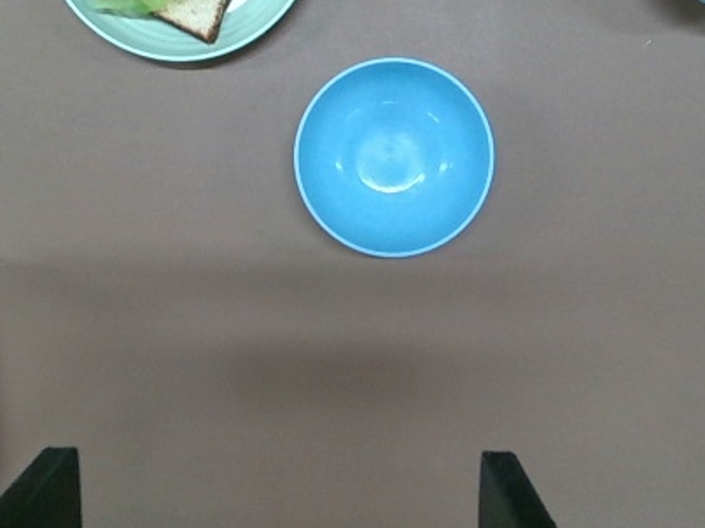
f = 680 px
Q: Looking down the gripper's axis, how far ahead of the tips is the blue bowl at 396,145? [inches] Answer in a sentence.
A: The fingertips would come level with the blue bowl at 396,145 after a forward move of 13.6 in.
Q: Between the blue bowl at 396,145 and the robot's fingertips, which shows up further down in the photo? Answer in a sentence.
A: In the photo, the robot's fingertips appear further down.
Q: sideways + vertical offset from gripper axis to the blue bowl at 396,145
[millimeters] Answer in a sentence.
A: Move the gripper 62 mm to the right and 80 mm up.
